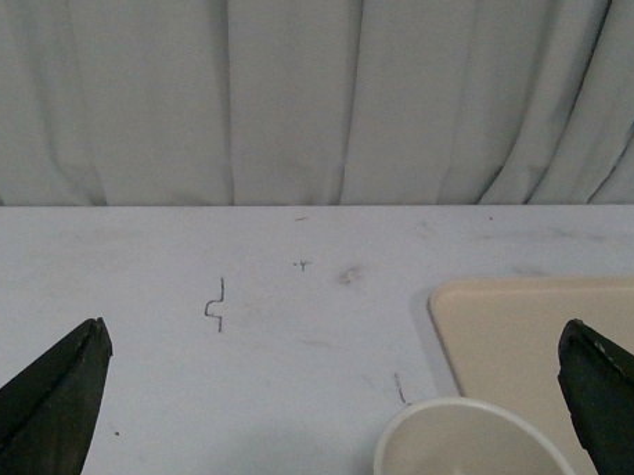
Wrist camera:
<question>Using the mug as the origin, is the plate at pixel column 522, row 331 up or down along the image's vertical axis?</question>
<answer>Up.</answer>
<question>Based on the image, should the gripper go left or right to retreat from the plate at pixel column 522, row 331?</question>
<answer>Left.</answer>
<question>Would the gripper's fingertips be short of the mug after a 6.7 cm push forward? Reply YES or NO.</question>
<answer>YES.</answer>
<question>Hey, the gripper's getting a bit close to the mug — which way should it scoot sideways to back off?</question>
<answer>Left.</answer>
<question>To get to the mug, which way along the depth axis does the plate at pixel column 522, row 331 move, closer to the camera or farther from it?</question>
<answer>Closer.</answer>
